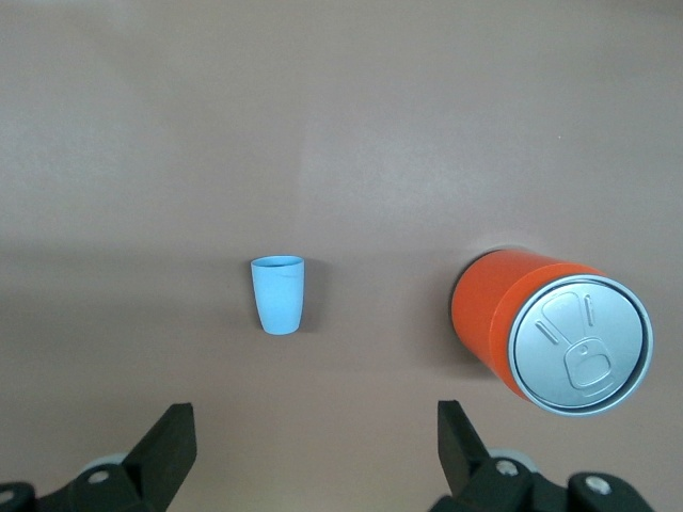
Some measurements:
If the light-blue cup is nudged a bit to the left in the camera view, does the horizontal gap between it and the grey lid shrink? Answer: no
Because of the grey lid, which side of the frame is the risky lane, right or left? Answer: right
